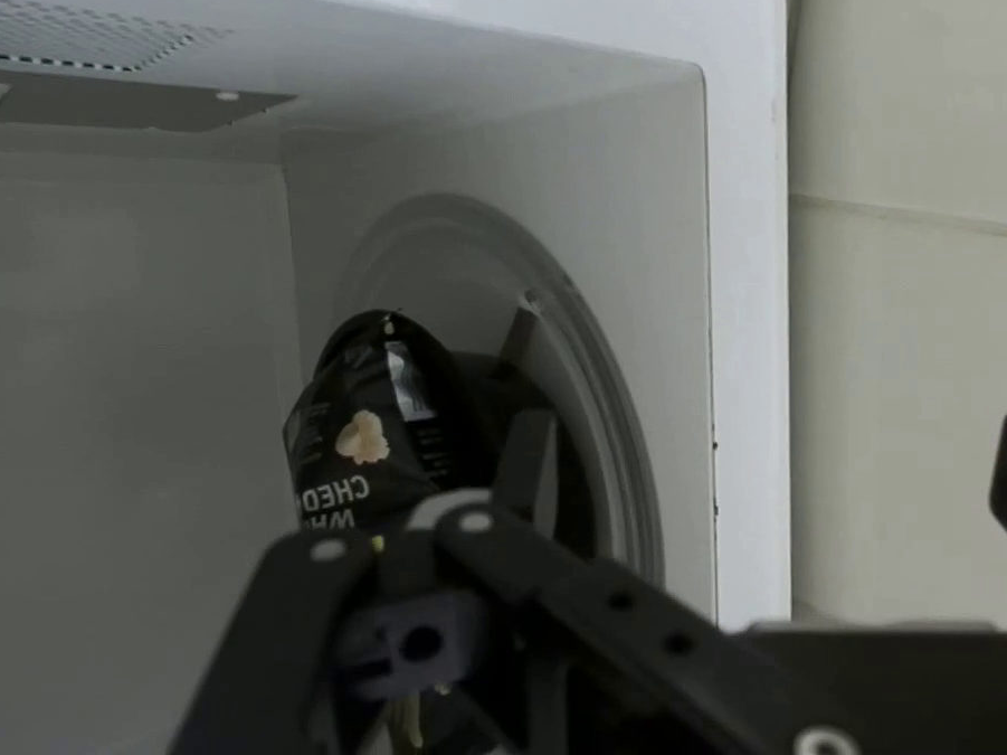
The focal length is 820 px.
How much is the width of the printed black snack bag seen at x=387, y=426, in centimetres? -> Roughly 7.2 cm.
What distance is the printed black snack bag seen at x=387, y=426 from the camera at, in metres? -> Roughly 0.304 m.
